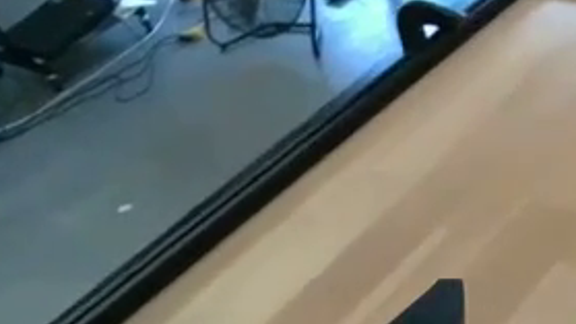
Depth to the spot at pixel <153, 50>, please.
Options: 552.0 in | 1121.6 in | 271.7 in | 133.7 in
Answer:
133.7 in
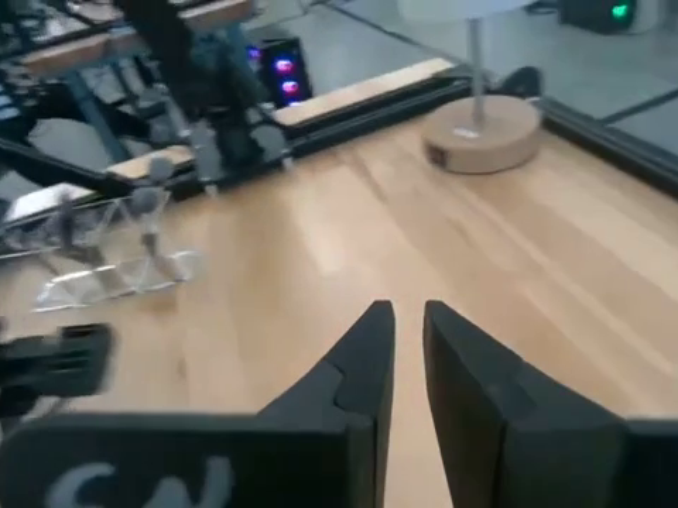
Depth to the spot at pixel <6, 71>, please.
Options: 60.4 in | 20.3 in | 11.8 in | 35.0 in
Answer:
60.4 in
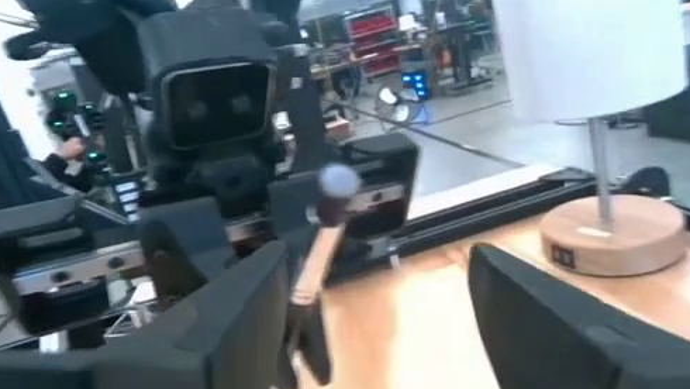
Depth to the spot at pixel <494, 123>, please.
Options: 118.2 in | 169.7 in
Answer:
169.7 in
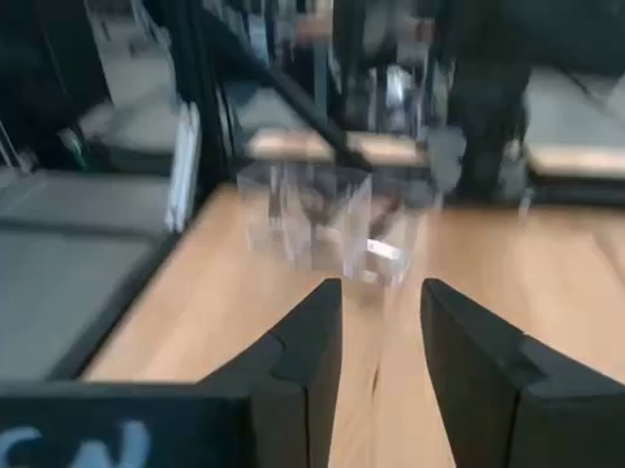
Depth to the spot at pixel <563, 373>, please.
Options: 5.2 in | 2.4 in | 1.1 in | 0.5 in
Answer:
2.4 in
